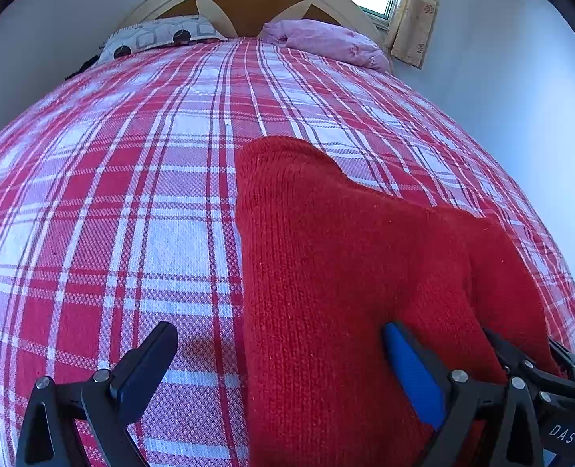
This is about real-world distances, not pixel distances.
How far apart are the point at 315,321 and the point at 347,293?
0.078ft

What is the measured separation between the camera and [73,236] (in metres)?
0.12

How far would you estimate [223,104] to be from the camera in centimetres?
30.5

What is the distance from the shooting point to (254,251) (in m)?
0.13

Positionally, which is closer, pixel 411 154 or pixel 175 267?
pixel 175 267

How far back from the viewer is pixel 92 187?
6.22 inches

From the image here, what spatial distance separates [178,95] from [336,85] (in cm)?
36.1

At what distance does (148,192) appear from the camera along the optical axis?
0.17 metres

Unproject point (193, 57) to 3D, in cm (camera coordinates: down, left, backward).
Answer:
(-56.4, 28.7, -58.2)

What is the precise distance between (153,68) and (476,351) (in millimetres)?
781

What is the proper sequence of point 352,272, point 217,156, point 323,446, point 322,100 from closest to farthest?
point 323,446
point 352,272
point 217,156
point 322,100

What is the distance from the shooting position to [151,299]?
114mm

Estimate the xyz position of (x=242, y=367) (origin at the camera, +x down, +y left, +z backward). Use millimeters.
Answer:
(64, 21, -102)

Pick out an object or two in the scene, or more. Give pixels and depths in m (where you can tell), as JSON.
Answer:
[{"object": "headboard", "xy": [248, 4]}, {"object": "curtained window", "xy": [397, 4]}, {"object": "patterned pillow", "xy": [157, 35]}, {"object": "pink pillow", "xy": [328, 40]}, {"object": "red knitted garment", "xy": [336, 277], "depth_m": 0.119}]

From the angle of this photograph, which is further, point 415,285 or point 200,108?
point 200,108

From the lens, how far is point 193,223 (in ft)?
0.50

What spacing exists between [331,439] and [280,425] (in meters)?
0.02

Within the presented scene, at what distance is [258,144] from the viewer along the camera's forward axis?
0.615 ft
